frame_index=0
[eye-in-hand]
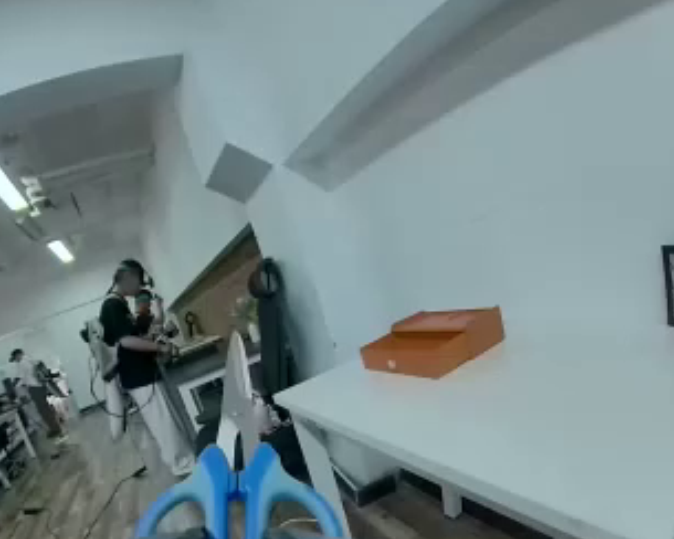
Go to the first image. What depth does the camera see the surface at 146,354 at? about 2.05m
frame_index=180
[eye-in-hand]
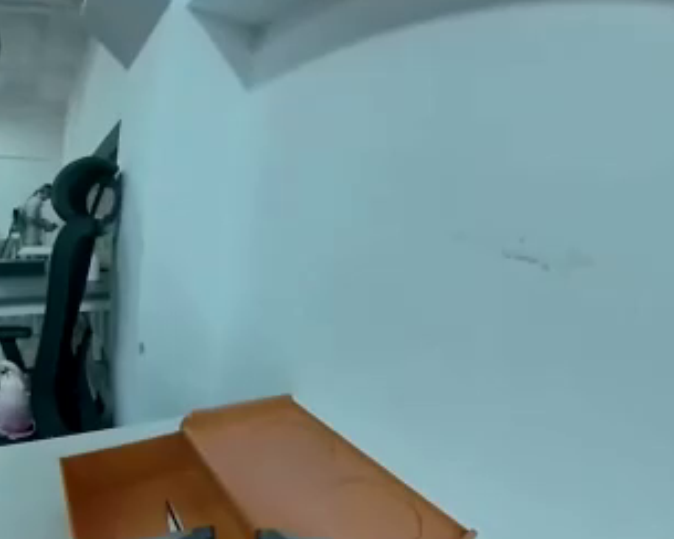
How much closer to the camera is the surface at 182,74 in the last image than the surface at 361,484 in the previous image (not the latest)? 0.76m
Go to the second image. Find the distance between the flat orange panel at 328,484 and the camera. about 0.25m
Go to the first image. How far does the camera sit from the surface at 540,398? about 0.52m
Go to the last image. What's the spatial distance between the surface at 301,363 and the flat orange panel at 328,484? about 0.33m
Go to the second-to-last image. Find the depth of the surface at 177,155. about 2.77m
